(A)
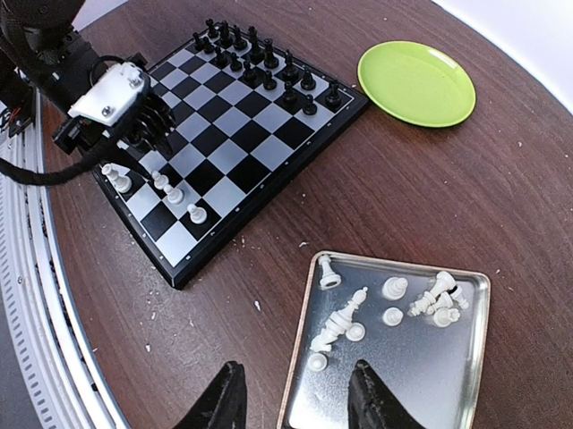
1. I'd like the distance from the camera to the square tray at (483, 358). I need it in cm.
That's 21.8 cm.
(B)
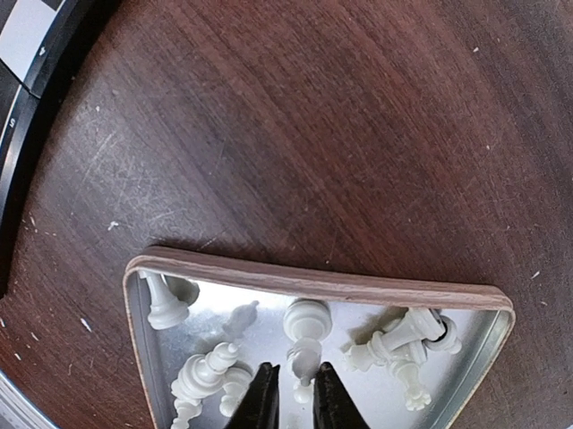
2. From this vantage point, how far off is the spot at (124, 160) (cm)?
About 10.6 cm.
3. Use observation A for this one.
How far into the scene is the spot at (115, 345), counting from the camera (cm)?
24.9 cm or so.
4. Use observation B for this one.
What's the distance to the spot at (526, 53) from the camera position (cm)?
About 8.6 cm.
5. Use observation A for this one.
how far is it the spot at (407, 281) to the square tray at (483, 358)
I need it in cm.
Approximately 10.9 cm.
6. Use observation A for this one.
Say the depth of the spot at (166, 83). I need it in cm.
It's 35.3 cm away.
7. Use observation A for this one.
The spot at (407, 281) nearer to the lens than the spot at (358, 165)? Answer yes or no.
yes
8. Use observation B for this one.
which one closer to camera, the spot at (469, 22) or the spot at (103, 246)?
Should be the spot at (469, 22).
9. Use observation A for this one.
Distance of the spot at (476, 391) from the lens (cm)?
Somewhere near 19.8 cm.
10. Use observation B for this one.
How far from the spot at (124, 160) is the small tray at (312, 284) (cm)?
Just about 8.6 cm.
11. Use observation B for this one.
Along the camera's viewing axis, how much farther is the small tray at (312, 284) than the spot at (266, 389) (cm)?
3.2 cm behind.
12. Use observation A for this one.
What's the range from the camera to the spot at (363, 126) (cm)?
32.0 cm from the camera.
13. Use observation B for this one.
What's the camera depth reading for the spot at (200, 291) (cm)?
Roughly 11.7 cm.
